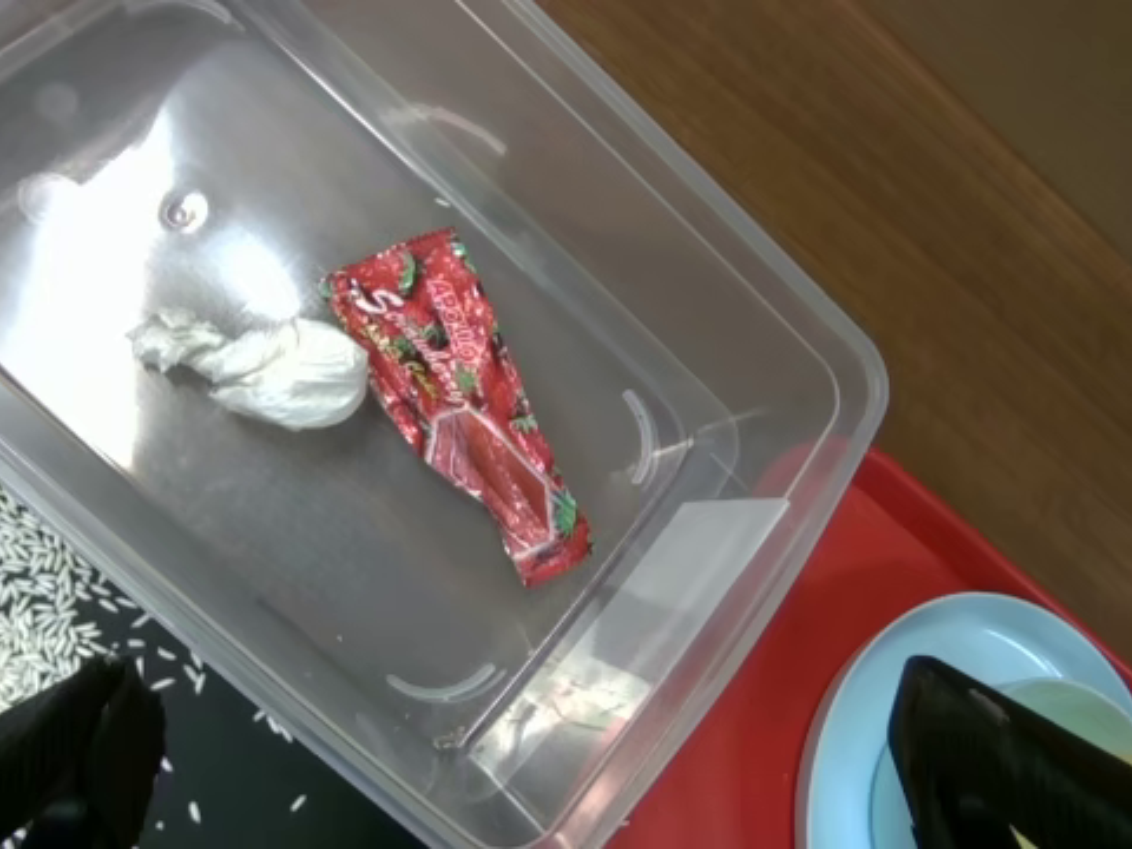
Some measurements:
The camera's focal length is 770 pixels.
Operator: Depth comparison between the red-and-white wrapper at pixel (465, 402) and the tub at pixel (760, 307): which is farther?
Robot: the red-and-white wrapper
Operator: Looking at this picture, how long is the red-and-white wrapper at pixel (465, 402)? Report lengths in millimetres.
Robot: about 136 mm
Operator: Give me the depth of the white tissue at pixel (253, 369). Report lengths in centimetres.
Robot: about 24.7 cm
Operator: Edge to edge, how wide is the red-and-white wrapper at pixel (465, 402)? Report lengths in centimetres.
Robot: about 4.6 cm
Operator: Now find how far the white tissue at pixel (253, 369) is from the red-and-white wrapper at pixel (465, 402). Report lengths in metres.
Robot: about 0.076 m
